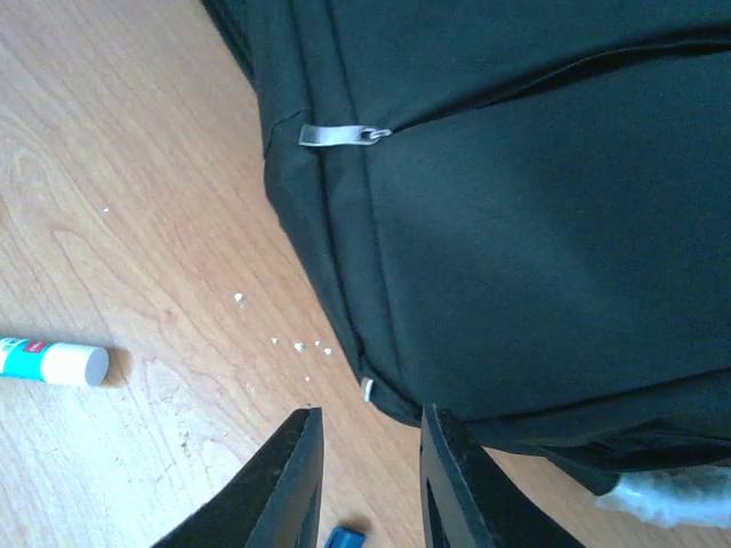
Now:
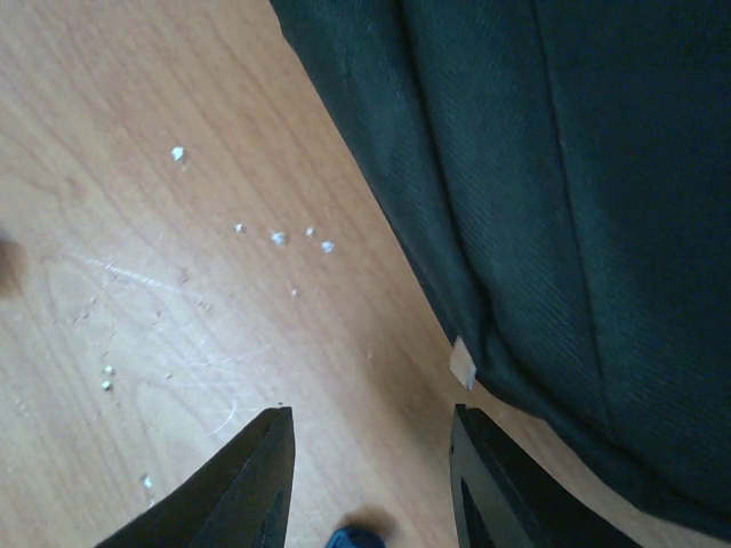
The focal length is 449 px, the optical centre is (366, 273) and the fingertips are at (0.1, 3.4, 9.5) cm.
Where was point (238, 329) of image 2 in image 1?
[273, 402]
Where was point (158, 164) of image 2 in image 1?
[225, 303]
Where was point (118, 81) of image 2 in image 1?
[203, 255]
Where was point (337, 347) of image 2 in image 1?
[333, 410]
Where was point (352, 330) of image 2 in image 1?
[342, 400]
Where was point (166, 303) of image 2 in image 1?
[225, 387]
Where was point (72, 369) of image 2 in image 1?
[157, 433]
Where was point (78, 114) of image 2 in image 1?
[176, 273]
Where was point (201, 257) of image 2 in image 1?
[250, 358]
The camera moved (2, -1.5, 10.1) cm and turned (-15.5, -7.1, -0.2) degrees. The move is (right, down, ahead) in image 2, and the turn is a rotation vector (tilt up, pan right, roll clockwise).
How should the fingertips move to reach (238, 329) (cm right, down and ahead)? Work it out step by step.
Match in image 1: (273, 402)
Lens distortion: small
Without the rotation = (273, 402) rotated by (15.5, 7.1, 0.2) degrees = (332, 276)
Disparity in x = 332 - 238 = 94 px
Pixels from centre = 332 - 366 = -34 px
Depth = (focal length * move right - pixels from centre * move ahead) / disparity = (449 * 2 - (-34) * 10.1) / 94 = (898 - (-343.4)) / 94 = 1241.4 / 94 = 13.2 cm
Right of the camera = (x - centre x) * depth / focal length = (238 - 366) * 13.2 / 449 = -3.8 cm
Down from the camera = (y - centre y) * depth / focal length = (329 - 273) * 13.2 / 449 = 1.6 cm
From the fingertips = (right, down, depth) - fingertips = (-3.8, 1.6, 13.2) - (0.1, 3.4, 9.5) = (-3.9, -1.8, 3.7) cm
Between the fingers? no
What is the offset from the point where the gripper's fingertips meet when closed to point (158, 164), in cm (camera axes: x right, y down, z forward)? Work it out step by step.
Match in image 1: (225, 303)
Lens distortion: small
Without the rotation = (225, 303) rotated by (15.5, 7.1, 0.2) degrees = (283, 181)
Disparity in x = 283 - 158 = 125 px
Pixels from centre = 283 - 366 = -83 px
Depth = (focal length * move right - pixels from centre * move ahead) / disparity = (449 * 2 - (-83) * 10.1) / 125 = (898 - (-838.3)) / 125 = 1736.3 / 125 = 13.9 cm
Right of the camera = (x - centre x) * depth / focal length = (158 - 366) * 13.9 / 449 = -6.4 cm
Down from the camera = (y - centre y) * depth / focal length = (164 - 273) * 13.9 / 449 = -3.4 cm
From the fingertips = (right, down, depth) - fingertips = (-6.4, -3.4, 13.9) - (0.1, 3.4, 9.5) = (-6.5, -6.8, 4.4) cm
Between the fingers? no
